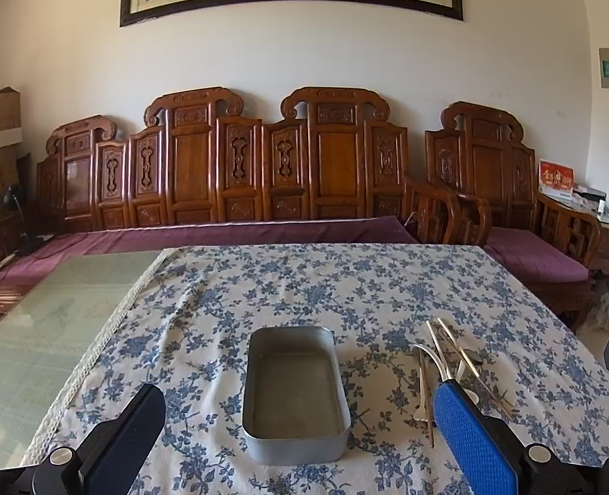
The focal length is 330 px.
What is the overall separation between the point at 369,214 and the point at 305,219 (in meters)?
0.307

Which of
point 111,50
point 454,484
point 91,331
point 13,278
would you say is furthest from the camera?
point 111,50

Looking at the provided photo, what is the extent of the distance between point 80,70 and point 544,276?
2.490m

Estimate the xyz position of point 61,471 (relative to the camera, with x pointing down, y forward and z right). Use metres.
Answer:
(0.053, 0.052, -0.061)

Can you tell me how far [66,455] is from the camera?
0.058 m

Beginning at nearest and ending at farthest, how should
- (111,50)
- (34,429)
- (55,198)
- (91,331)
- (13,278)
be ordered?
(34,429) → (91,331) → (13,278) → (111,50) → (55,198)

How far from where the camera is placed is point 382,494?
0.279 meters

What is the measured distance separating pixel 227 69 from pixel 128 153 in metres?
0.658

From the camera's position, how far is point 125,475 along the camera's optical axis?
7.0 cm

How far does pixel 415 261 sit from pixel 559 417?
0.565 metres

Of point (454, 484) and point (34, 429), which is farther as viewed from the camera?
point (34, 429)

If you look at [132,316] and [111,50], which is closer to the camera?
[132,316]

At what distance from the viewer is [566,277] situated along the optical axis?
3.413 ft

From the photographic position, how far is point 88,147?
1.502 meters

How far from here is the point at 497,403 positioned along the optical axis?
0.388 m

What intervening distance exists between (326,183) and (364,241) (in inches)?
16.65

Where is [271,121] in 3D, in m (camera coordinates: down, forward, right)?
(-0.624, 1.553, -0.159)

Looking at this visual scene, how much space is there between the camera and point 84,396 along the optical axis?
393 millimetres

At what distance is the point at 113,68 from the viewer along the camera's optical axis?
1.410 m

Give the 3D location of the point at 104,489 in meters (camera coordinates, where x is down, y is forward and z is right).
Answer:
(0.062, 0.058, -0.054)

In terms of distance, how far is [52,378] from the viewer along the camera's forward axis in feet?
1.367

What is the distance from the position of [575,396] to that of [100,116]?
83.97 inches

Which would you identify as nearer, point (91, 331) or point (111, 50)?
point (91, 331)
